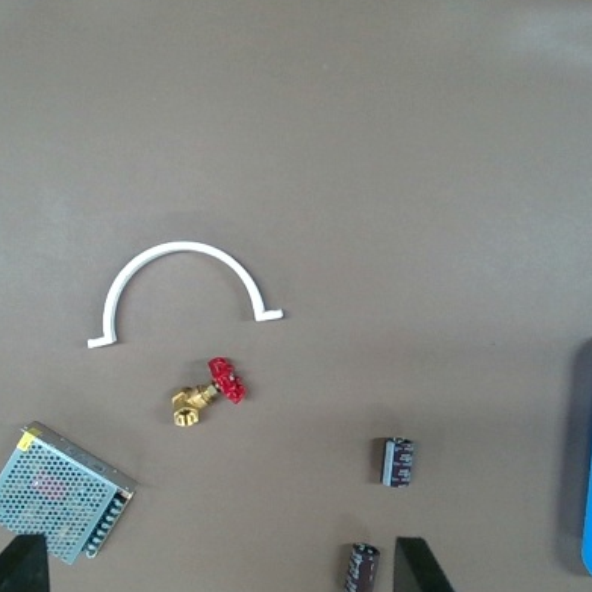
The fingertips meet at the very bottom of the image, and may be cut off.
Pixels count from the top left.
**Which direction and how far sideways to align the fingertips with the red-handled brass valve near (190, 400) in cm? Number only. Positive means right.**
-5.9

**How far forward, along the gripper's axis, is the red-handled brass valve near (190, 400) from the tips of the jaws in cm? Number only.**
42.6

